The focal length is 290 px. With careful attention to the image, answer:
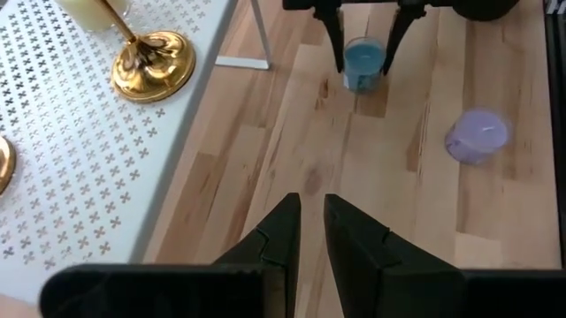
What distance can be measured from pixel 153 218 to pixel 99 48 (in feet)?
0.533

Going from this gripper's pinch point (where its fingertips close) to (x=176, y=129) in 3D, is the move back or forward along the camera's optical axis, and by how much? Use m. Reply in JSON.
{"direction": "forward", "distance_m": 0.091}

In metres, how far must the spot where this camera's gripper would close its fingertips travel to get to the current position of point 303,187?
0.226

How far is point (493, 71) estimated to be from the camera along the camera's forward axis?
36.3cm

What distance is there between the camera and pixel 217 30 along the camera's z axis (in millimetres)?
233

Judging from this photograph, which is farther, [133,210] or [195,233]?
[195,233]

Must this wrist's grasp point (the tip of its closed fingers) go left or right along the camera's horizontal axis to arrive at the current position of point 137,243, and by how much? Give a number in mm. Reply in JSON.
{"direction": "left", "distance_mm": 101}

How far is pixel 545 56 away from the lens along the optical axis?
36.2cm

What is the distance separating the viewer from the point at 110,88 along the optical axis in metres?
0.223

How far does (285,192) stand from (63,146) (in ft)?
0.697

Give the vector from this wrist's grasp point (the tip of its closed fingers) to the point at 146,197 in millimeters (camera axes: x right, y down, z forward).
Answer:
(-99, 4, 73)

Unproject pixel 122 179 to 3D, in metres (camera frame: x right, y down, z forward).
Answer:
(-0.109, 0.012, 0.191)

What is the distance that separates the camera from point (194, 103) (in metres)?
0.214

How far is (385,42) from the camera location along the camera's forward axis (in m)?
0.399

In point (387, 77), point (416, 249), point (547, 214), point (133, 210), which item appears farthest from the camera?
point (387, 77)

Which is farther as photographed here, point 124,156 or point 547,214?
point 547,214

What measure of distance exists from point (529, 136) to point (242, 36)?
397 mm

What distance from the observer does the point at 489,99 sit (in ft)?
1.145

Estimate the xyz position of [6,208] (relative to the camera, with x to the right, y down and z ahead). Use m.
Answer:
(-0.188, 0.032, 0.192)

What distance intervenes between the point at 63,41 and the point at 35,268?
0.632 feet

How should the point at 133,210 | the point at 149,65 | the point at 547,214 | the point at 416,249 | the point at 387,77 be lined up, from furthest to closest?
the point at 387,77, the point at 547,214, the point at 149,65, the point at 133,210, the point at 416,249

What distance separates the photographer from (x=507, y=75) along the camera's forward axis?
358 millimetres

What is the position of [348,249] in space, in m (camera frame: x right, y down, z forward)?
(0.017, 0.024, 0.076)

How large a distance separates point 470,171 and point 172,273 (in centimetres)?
36.0

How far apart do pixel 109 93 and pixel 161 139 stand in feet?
0.219

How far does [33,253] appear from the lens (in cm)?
17.7

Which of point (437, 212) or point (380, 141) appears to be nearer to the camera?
point (437, 212)
